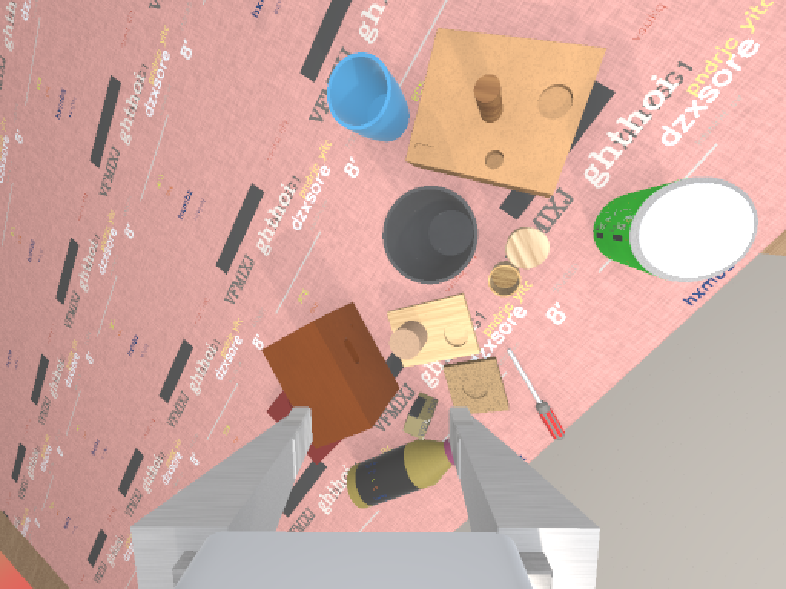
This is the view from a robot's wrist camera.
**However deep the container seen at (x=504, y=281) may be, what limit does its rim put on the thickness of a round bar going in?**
0.027 m

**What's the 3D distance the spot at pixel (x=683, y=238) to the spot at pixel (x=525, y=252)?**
0.104 m

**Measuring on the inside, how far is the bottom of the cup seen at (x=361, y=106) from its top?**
0.074 m

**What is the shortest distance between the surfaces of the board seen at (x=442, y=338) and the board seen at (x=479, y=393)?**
0.009 m

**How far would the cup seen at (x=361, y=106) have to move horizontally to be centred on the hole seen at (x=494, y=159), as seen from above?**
0.132 m

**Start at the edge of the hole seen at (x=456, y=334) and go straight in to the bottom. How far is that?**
0.007 m

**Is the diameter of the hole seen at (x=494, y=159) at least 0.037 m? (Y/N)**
N

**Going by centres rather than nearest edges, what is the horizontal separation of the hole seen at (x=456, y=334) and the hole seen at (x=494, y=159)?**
0.185 m

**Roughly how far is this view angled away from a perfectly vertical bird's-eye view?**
22 degrees

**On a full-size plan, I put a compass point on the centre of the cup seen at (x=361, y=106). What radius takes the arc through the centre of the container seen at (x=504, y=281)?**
0.216 m

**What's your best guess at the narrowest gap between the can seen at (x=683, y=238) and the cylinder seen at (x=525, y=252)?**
0.045 m

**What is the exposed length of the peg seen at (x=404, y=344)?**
0.035 m

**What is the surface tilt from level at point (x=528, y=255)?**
0 degrees

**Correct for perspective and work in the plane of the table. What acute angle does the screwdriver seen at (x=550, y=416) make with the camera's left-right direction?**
58 degrees

